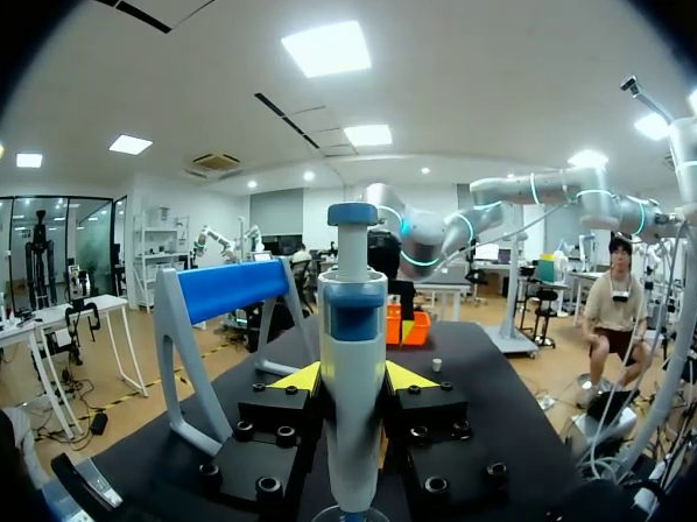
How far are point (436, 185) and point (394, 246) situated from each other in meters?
5.433

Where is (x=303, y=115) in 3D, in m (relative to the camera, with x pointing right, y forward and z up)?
(-0.540, 2.579, 1.754)

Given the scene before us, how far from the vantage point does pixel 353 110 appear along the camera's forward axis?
2.499 m

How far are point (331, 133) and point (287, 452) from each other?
359.8 centimetres

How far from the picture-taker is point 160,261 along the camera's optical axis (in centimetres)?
372.3

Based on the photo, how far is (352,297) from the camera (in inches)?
3.41

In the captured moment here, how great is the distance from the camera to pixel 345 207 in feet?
0.301

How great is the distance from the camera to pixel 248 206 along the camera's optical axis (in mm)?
6276

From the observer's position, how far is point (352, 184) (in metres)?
5.693

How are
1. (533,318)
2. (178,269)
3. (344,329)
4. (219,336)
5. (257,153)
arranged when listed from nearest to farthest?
(344,329) → (219,336) → (533,318) → (257,153) → (178,269)

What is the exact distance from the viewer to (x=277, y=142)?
10.881 feet

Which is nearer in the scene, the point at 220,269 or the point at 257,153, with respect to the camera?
the point at 220,269

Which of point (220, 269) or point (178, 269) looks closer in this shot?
point (220, 269)

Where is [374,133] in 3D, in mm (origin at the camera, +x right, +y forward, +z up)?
(353, 3055, 1752)

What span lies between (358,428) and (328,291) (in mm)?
61

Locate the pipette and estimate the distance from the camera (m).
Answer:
(352, 330), 0.087 m

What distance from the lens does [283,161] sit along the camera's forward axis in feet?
13.625

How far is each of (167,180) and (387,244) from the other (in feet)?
17.034
